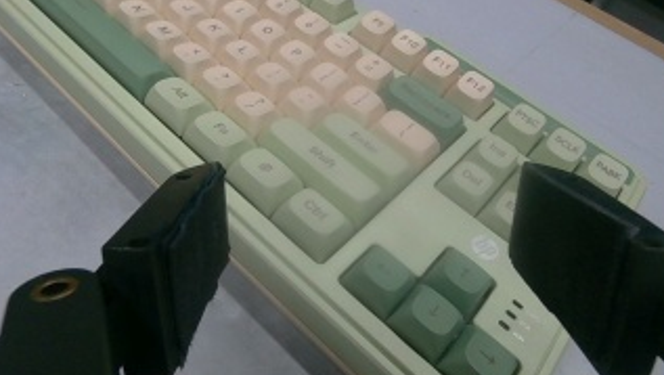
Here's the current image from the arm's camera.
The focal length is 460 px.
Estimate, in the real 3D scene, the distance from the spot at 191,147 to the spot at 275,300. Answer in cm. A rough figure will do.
6
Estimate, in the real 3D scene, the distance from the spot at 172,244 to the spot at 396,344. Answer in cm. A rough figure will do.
8
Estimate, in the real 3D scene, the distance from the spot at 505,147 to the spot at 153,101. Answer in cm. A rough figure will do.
14
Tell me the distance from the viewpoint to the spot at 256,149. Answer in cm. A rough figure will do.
16
